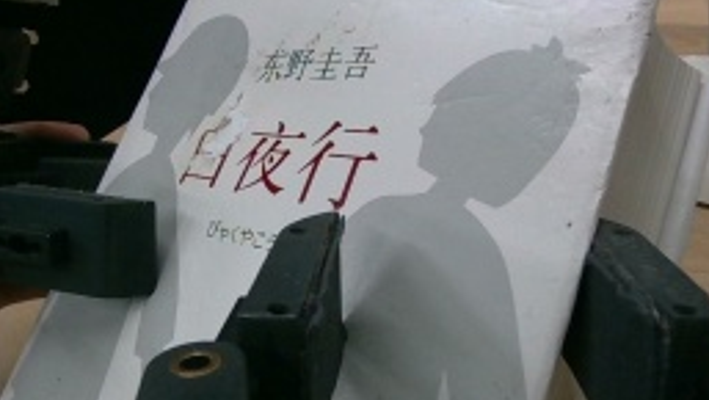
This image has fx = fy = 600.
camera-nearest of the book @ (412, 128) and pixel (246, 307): pixel (246, 307)
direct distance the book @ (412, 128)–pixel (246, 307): 50 millimeters
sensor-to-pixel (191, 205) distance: 150 millimeters
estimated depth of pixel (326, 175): 117 millimeters
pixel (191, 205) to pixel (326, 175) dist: 48 millimeters
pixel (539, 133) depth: 91 millimeters
